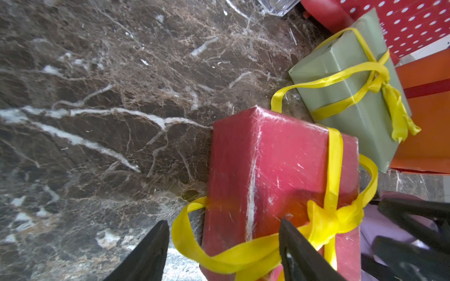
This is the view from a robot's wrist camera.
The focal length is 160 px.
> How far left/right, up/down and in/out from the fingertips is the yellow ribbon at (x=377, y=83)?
18.4 cm right, 6.0 cm up, 13.3 cm forward
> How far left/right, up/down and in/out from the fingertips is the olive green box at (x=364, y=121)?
17.4 cm right, 2.1 cm up, 11.9 cm forward
